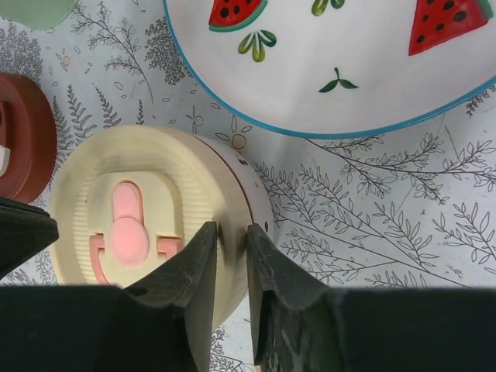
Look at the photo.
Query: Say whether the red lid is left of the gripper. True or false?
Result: True.
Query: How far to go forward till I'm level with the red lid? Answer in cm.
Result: 15.3 cm.
